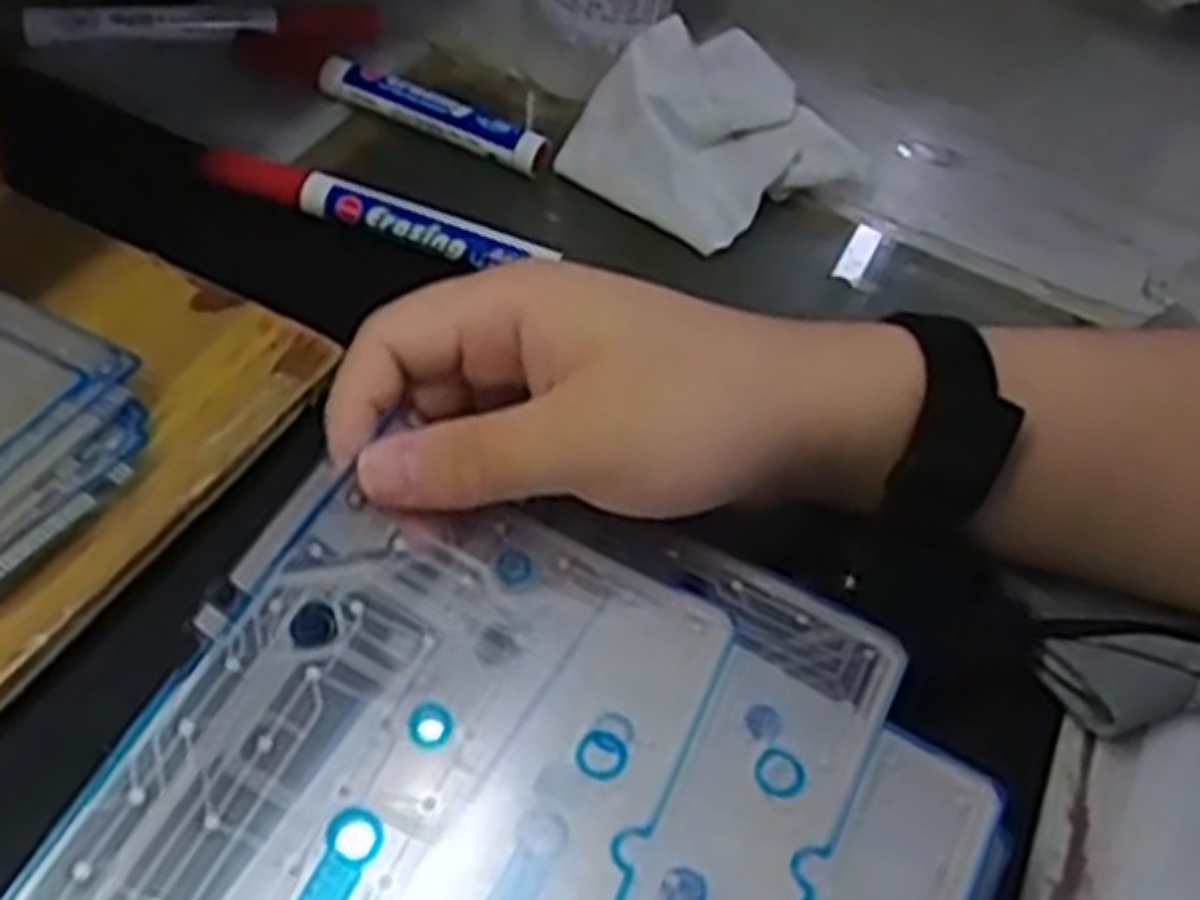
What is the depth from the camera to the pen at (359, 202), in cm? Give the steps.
Edges: (214, 149), (549, 259)
True size parallel to the image plane ≈ 12.9 cm
Size in pixels = √((549 - 214)² + (259 - 149)²) = 353 px
Focal length ≈ 1320 px
Depth = focal length × true size / size in pixels = 1320 × 12.9 / 353 = 48.2 cm
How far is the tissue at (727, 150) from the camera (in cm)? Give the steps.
Edges: (629, 42), (862, 177)
True size parallel to the image plane ≈ 10.8 cm
Size in pixels = √((862 - 629)² + (177 - 42)²) = 269 px
Depth = focal length × true size / size in pixels = 1320 × 10.8 / 269 = 53.0 cm
